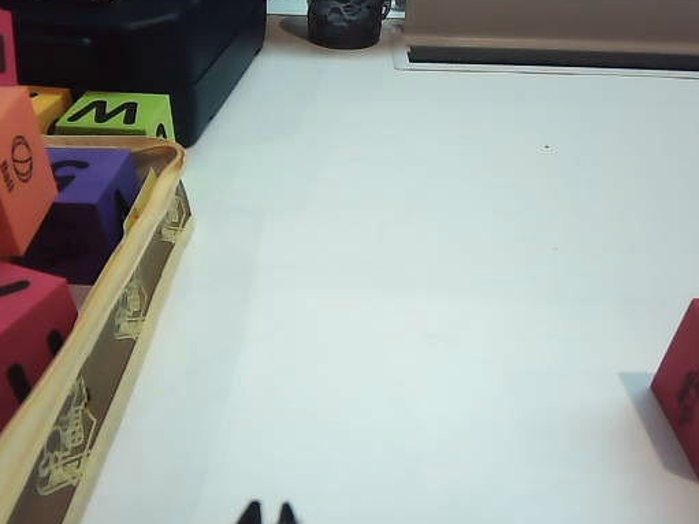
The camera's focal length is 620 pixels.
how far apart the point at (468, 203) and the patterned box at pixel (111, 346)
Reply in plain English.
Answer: Around 0.238 m.
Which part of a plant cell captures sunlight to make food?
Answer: The chloroplast
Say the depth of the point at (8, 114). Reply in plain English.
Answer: 0.238 m, roughly.
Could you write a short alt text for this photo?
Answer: A mostly bare white tabletop with a container of colorful lettered blocks along the left side.
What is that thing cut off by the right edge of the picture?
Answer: A red block
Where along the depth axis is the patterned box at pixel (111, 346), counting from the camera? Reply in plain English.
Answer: Around 0.249 m.
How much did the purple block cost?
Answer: The photo doesn't show any price, so I can't tell what it cost.
